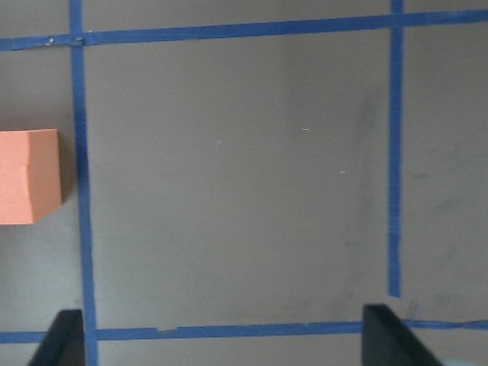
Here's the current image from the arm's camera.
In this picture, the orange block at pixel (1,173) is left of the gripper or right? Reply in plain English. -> For alignment with the orange block at pixel (1,173), the direction of travel is left.
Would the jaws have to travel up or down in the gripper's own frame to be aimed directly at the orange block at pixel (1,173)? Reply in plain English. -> In gripper coordinates, the vertical direction toward the orange block at pixel (1,173) is up.
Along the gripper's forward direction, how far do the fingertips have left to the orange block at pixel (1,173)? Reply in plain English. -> The along-axis distance from the fingertips to the orange block at pixel (1,173) works out to 5.7 in.
